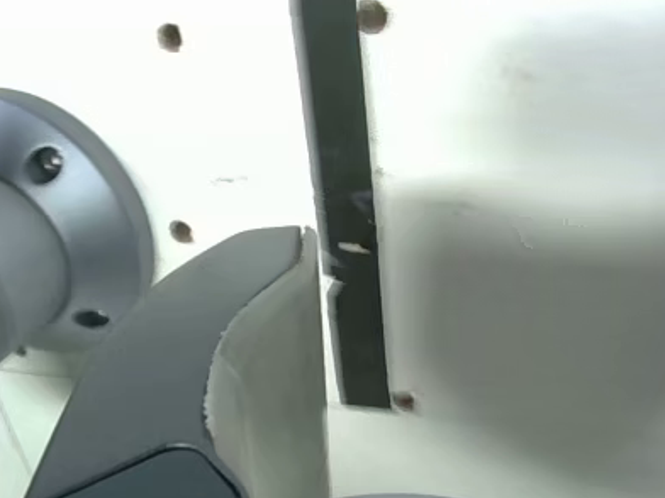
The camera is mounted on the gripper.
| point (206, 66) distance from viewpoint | 21.1 cm |
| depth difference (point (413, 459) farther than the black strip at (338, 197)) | 4.1 cm |
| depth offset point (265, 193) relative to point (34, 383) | -7.3 cm |
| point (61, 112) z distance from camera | 22.9 cm |
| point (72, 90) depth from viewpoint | 22.7 cm |
